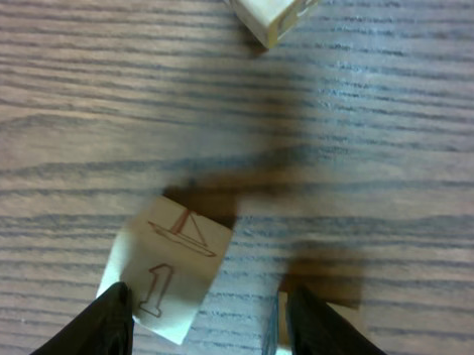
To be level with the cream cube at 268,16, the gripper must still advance 16 mm.
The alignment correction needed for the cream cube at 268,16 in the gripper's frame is 12 mm to the right and 74 mm up.
